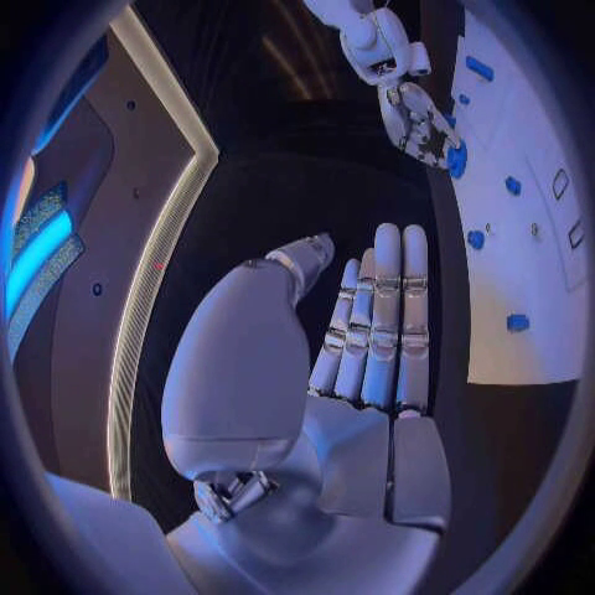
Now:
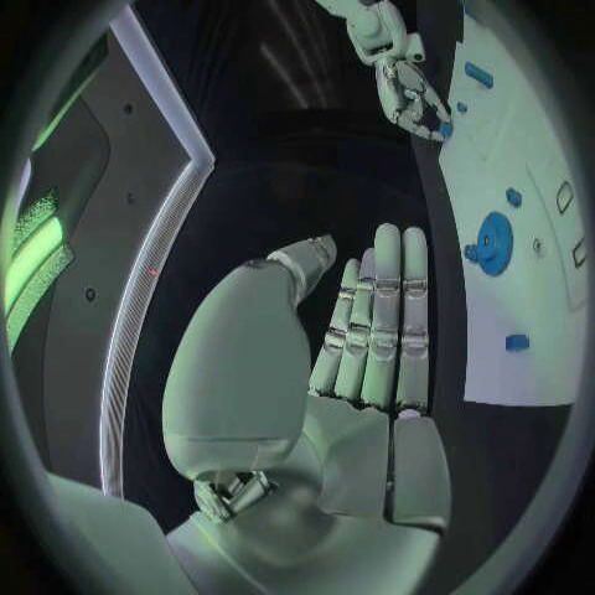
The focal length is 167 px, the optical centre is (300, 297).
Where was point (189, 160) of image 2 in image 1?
[193, 153]
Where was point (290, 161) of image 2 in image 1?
[295, 153]
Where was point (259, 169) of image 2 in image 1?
[264, 161]
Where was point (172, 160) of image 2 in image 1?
[177, 154]
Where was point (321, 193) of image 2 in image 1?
[326, 184]
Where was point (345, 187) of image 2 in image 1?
[349, 178]
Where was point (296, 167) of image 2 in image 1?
[301, 159]
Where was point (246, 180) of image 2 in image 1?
[250, 172]
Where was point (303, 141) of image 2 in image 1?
[307, 133]
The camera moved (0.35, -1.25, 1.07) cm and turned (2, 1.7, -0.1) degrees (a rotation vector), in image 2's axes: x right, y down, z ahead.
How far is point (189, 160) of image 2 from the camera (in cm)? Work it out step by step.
Same point in image 1: (193, 153)
Lens distortion: too large to triangulate
Estimated depth ≈ 136.7 cm
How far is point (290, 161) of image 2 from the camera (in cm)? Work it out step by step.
Same point in image 1: (295, 153)
Lens distortion: too large to triangulate
Estimated depth ≈ 103.7 cm
